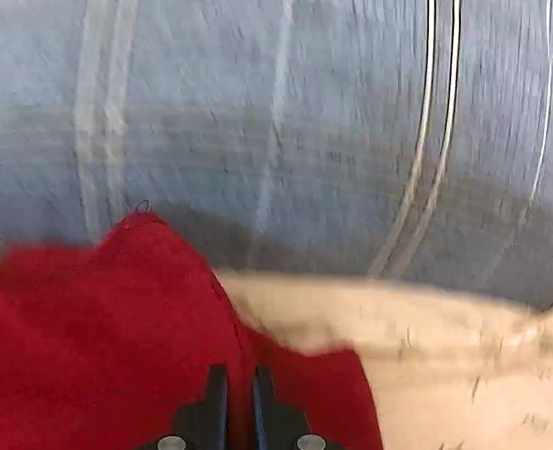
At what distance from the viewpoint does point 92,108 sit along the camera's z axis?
119 millimetres

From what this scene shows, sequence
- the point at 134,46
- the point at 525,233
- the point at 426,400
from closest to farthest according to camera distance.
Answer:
the point at 134,46 < the point at 426,400 < the point at 525,233

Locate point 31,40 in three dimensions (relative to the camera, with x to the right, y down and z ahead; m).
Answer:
(-0.092, -0.079, 0.105)

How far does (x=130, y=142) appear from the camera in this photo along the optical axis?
126mm

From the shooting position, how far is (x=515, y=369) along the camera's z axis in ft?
0.51

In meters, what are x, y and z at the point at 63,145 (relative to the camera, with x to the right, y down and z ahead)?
(-0.082, -0.034, 0.122)

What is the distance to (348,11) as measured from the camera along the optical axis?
0.12 metres

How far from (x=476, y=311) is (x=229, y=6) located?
19.4 centimetres

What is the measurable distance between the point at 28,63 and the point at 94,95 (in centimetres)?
3.4

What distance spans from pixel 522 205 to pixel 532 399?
0.329 feet

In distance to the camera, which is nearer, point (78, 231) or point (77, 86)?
point (77, 86)

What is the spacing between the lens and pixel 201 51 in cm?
11.9

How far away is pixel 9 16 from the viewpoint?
99 mm

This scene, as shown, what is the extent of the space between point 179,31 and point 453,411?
19.2cm

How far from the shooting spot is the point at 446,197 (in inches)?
5.95

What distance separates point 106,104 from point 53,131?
2.5 cm

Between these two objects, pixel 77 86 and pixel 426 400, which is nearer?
pixel 77 86

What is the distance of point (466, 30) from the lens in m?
0.12

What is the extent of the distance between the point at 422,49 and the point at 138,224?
0.14 meters

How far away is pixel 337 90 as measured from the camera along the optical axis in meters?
0.13

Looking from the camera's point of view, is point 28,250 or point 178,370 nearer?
point 178,370

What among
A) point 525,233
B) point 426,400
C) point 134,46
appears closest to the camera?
point 134,46

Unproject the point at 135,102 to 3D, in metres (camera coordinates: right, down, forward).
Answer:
(-0.050, -0.047, 0.122)
